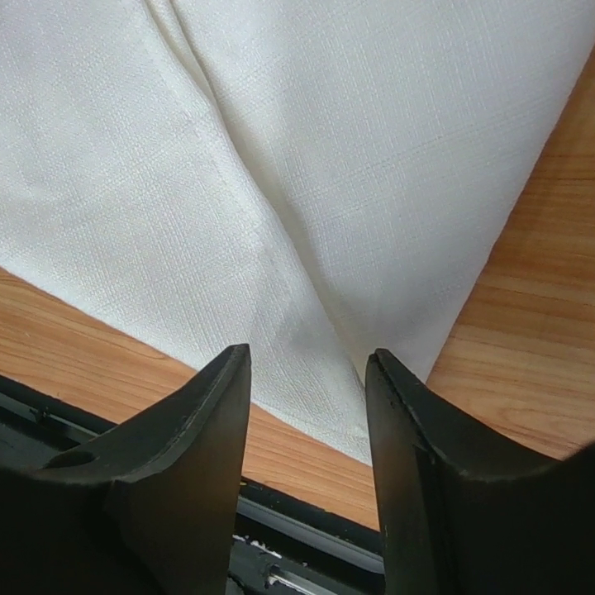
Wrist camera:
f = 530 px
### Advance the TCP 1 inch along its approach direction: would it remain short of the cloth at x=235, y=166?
Yes.

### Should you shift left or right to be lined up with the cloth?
left

